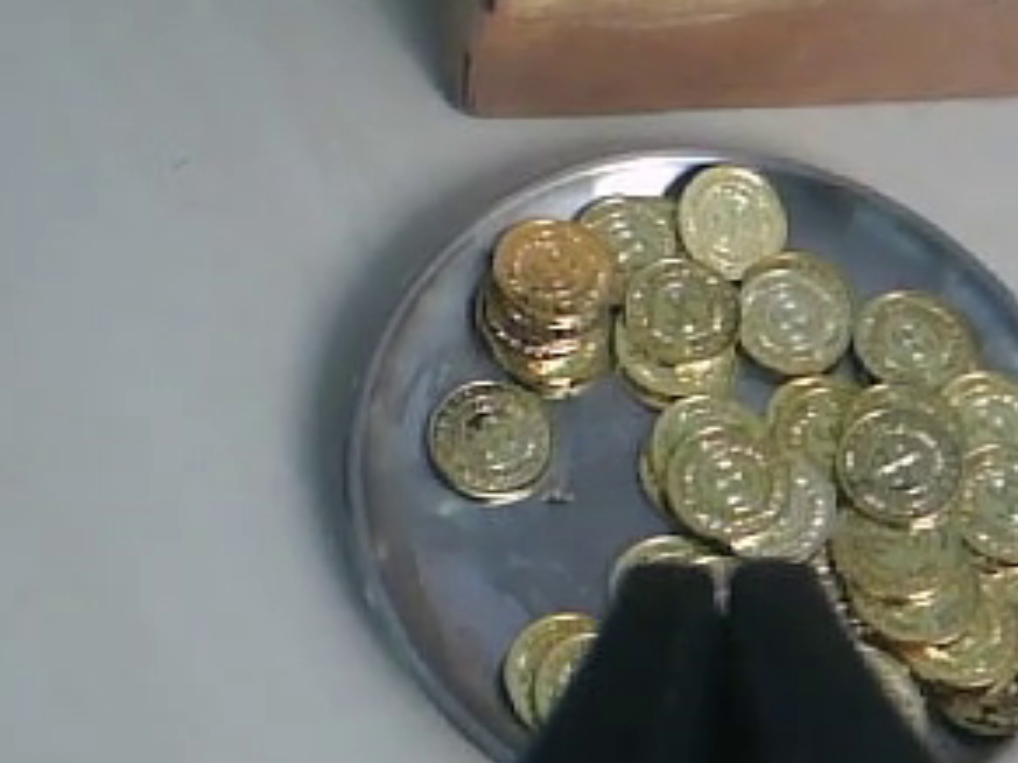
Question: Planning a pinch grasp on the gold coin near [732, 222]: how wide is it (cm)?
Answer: My estimate is 3.2 centimetres.

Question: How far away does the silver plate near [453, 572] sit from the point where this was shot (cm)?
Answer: Approximately 43.2 centimetres.

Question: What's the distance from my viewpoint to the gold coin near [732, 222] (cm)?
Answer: That's 49.9 centimetres.

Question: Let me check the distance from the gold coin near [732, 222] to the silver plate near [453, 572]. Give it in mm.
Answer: About 131 millimetres apart.

